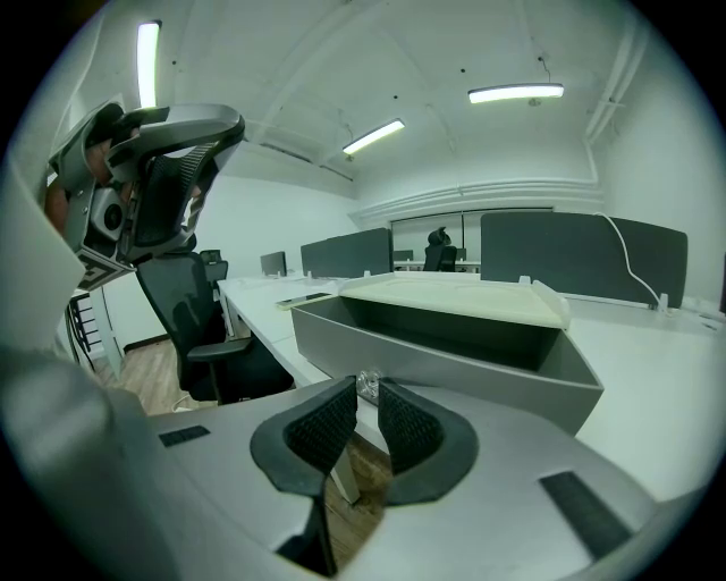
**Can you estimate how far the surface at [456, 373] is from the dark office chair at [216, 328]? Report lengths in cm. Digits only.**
115

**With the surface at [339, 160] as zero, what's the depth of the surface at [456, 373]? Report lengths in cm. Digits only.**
-347

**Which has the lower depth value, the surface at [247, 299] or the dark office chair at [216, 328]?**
surface at [247, 299]

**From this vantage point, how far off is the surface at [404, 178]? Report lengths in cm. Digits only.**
334

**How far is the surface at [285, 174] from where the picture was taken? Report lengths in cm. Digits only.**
285

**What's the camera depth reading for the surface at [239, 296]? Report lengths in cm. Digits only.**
64

